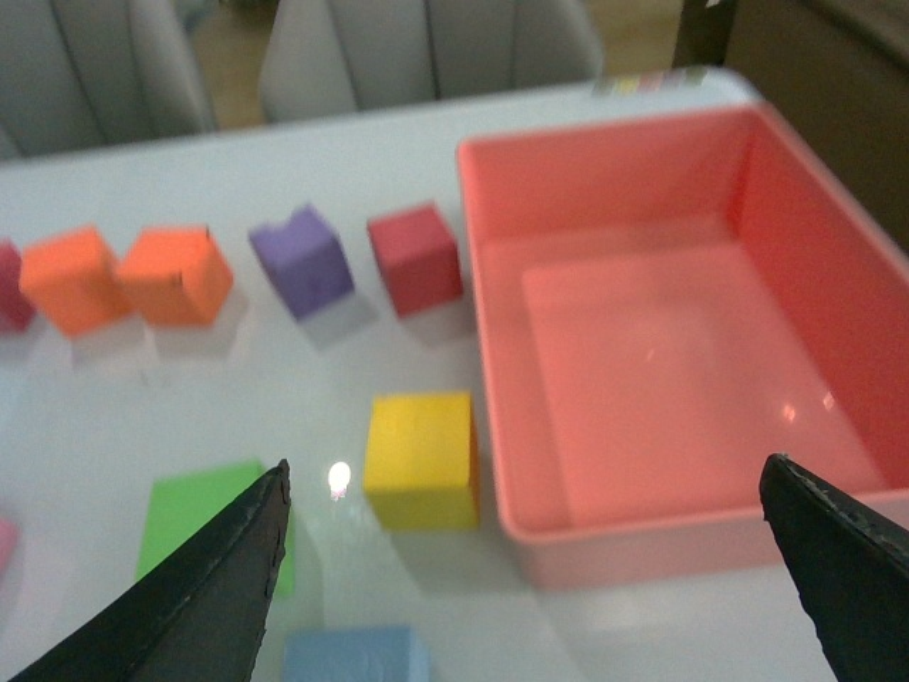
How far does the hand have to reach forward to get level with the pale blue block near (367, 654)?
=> 8.6 cm
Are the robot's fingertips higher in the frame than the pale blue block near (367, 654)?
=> Yes
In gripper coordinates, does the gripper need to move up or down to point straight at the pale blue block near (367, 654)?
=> Down
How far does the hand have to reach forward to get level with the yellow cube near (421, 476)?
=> 17.0 cm
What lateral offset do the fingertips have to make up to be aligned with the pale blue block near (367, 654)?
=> Left 5.1 cm
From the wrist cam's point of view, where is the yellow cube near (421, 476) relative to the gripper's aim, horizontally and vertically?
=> Left 2.8 cm and down 15.8 cm
